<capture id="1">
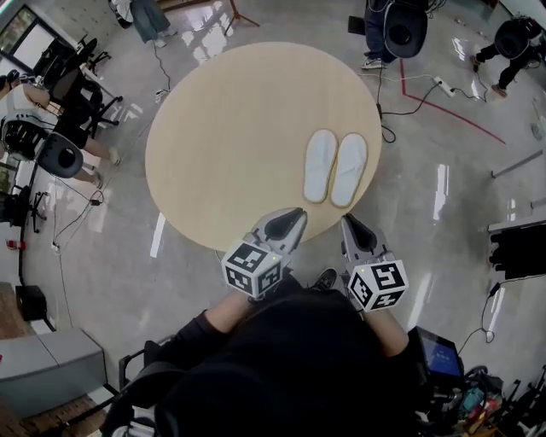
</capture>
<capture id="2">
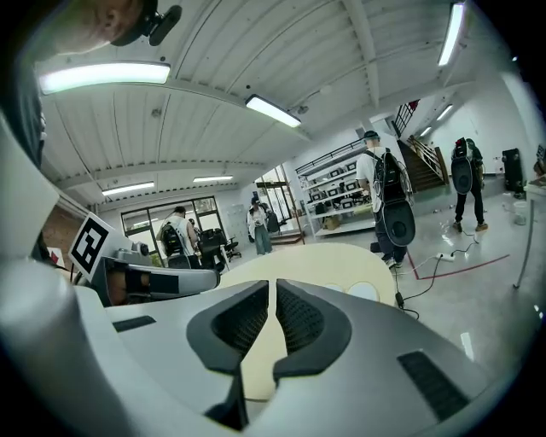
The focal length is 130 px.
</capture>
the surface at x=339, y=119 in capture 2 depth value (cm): 264
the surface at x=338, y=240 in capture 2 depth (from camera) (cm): 277
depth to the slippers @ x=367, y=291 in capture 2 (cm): 30
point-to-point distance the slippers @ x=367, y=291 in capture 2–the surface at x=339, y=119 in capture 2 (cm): 384
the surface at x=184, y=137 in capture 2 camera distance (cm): 188
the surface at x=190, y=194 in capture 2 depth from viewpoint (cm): 422
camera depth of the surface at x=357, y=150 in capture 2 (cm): 227
